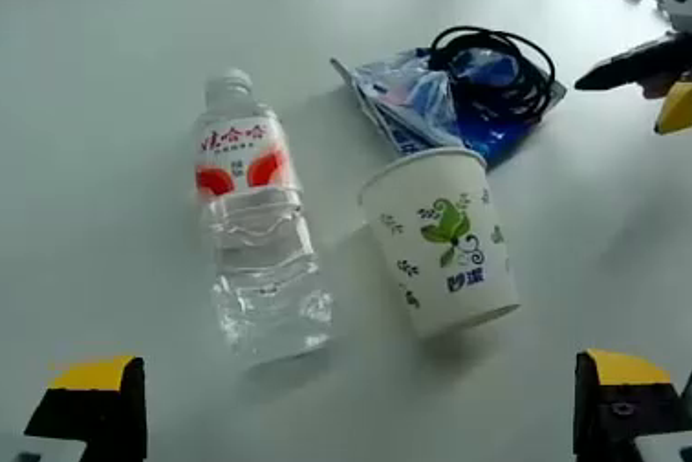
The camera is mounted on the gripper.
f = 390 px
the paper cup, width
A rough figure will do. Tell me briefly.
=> 6 centimeters
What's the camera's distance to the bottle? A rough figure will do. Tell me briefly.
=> Maybe 16 centimeters.
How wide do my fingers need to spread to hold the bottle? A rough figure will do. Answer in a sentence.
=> It measures about 5 centimeters.
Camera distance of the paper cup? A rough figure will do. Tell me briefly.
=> Estimated at 18 centimeters.
